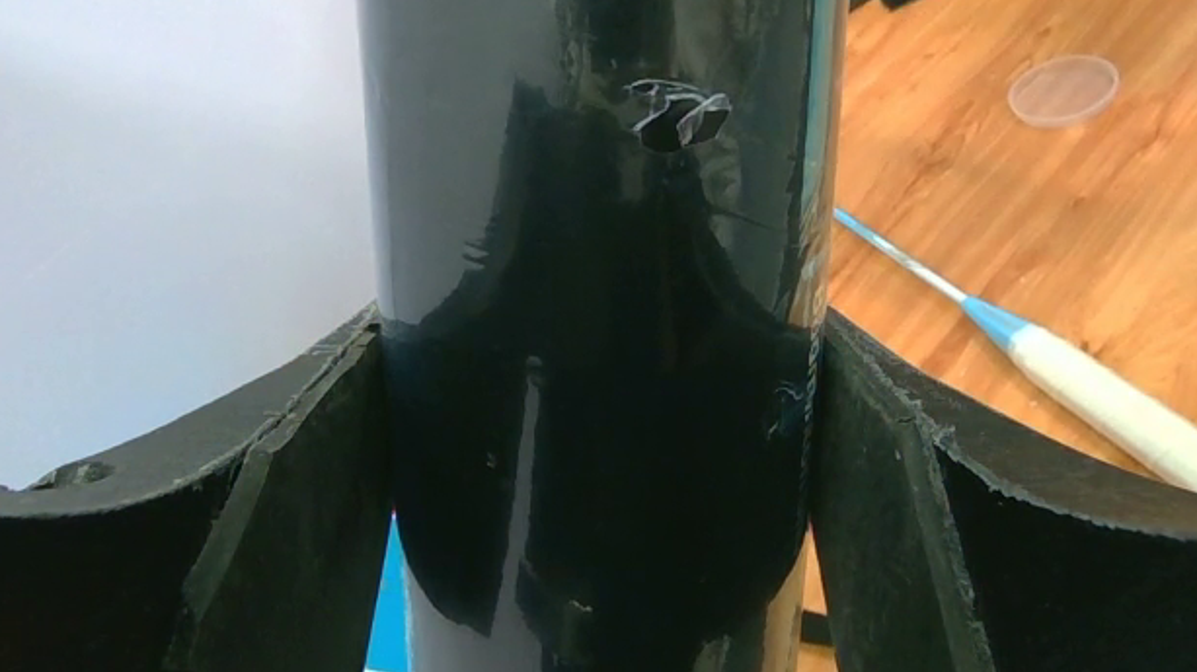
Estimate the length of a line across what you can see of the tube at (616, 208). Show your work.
Physical size ≈ 5.8 cm
Endpoints: (375, 208), (829, 208)
Size in the image = 829 − 375 = 454 px
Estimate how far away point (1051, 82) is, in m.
0.571
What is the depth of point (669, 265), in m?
0.096
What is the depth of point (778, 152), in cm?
9.9
